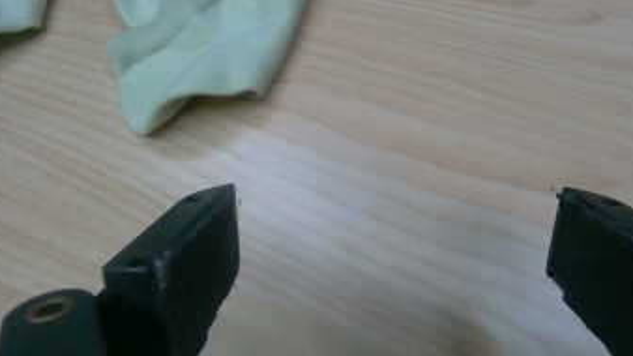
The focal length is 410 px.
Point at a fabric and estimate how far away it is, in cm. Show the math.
Location: (212, 17)
Endpoints: (109, 50), (287, 50)
Size in pixels = 287 - 109 = 178 px
Real size ≈ 8.2 cm
Distance = focal length · real size / size in pixels = 410 · 8.2 / 178 = 18.9 cm
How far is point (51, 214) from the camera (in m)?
0.15
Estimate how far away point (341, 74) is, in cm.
18.2
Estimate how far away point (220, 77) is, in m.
0.17
